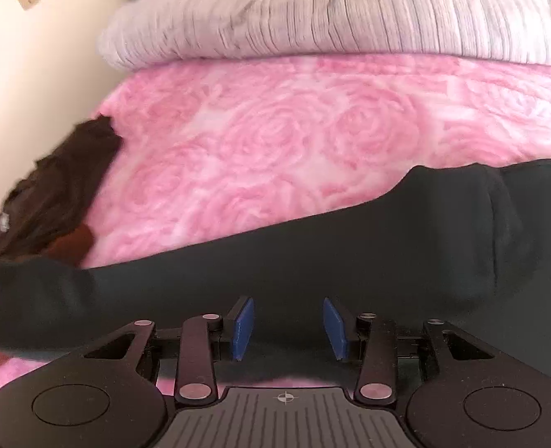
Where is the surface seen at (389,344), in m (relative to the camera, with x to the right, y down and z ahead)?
(0.031, 0.032, 0.074)

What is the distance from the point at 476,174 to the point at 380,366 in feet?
0.487

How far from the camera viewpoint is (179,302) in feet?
0.599

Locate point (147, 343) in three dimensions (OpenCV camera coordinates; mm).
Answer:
(-35, 32, 74)

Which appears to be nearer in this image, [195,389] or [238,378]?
[195,389]

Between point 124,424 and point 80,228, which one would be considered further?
point 80,228

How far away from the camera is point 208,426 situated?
4.5 cm

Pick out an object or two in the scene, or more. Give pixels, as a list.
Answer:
- cream wall [18,67]

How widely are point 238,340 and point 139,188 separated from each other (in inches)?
9.03

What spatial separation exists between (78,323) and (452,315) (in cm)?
25.6

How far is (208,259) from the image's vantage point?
0.647ft

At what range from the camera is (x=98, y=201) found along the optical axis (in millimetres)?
292

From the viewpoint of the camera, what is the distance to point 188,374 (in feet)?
0.202

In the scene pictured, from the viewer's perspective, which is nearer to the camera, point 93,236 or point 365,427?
point 365,427

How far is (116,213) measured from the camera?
26.8 centimetres

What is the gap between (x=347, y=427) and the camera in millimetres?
45

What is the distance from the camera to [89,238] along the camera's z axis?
0.261 m
